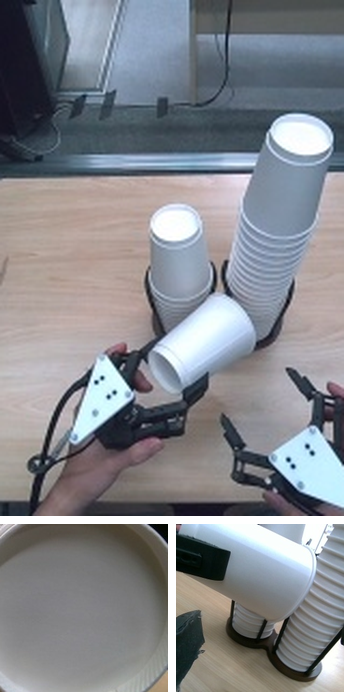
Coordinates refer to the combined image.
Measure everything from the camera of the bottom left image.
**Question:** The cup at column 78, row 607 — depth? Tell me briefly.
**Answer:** Maybe 79 mm.

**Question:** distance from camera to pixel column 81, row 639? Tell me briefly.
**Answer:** Estimated at 82 mm.

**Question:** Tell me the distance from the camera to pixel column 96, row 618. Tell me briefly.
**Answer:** Roughly 81 mm from the viewpoint.

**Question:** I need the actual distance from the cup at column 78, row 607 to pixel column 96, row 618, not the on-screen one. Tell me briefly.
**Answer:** Around 7 mm.

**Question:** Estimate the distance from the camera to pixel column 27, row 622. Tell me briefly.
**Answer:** Depth: 77 mm.

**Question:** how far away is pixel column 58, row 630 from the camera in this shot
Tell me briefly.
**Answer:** Roughly 80 mm from the viewpoint.

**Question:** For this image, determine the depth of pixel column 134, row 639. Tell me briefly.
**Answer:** Approximately 86 mm.

